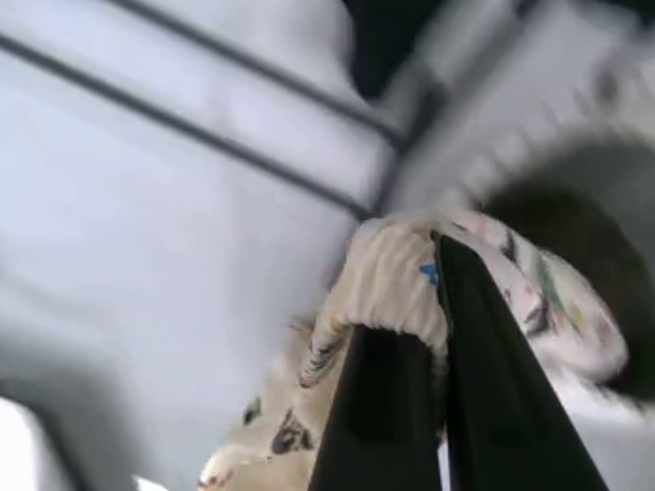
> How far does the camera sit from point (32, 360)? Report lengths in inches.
Somewhere near 30.3 inches.
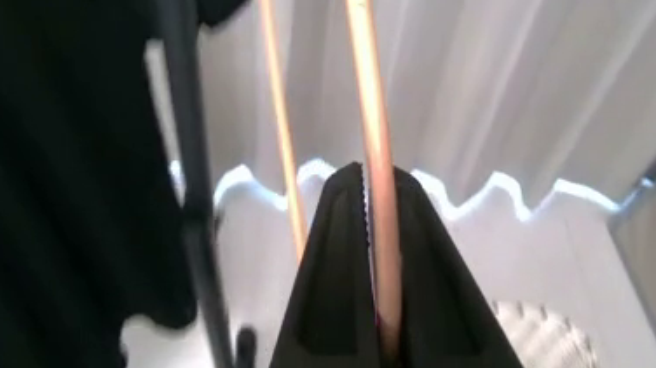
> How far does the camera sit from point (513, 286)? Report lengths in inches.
Somewhere near 48.7 inches.
